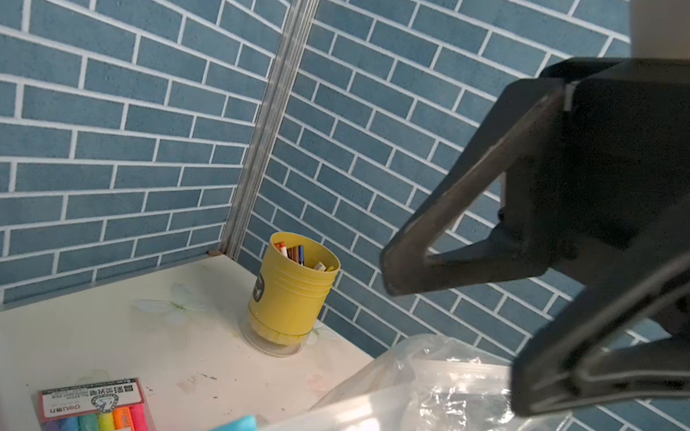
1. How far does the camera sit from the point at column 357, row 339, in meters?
0.764m
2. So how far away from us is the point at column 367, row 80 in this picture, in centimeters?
70.1cm
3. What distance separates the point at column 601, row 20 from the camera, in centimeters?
55.5cm
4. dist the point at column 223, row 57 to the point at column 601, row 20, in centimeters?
54.1cm
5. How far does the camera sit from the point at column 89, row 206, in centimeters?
53.7cm
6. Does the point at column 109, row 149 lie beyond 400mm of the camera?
yes
